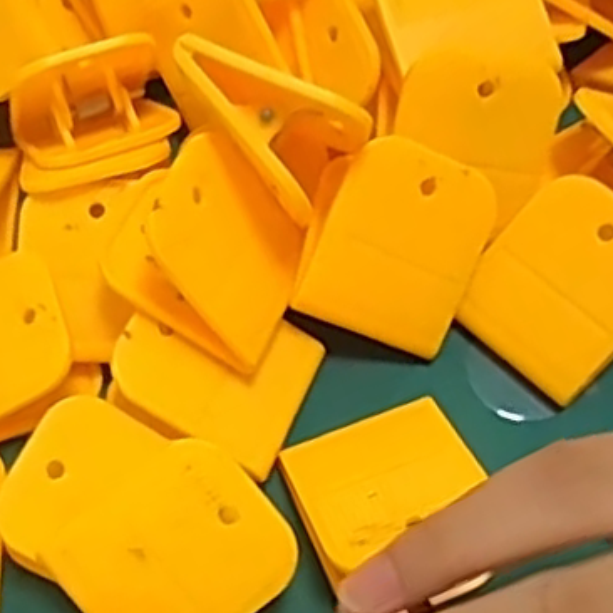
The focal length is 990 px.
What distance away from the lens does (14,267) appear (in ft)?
0.960

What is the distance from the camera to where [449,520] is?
18.2 centimetres

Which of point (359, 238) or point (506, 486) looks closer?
point (506, 486)

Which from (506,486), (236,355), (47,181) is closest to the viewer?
(506,486)

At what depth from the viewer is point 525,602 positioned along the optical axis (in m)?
0.171

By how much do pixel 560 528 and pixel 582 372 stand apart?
4.70 inches

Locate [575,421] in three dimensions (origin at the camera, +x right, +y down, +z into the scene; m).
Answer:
(0.078, 0.034, 0.296)

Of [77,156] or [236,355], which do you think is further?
[77,156]

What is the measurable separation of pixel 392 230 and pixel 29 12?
127 millimetres

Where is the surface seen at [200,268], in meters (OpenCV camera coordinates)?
(-0.029, -0.010, 0.267)

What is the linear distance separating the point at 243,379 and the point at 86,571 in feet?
0.231

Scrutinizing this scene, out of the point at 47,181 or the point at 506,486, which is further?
the point at 47,181

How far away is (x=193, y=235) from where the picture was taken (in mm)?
266

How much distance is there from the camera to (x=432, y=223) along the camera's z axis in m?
0.292

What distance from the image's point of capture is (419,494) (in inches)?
10.28

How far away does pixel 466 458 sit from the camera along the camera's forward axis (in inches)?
10.62

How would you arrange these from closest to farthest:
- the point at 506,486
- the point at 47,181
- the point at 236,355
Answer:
the point at 506,486, the point at 236,355, the point at 47,181

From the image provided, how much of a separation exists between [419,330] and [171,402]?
77 millimetres

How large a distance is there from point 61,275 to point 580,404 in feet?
0.519

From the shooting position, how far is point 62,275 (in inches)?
11.57

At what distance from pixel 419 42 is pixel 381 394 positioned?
0.102 meters

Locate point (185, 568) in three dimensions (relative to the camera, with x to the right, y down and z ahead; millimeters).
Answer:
(-31, 67, 247)

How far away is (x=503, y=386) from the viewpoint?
301mm
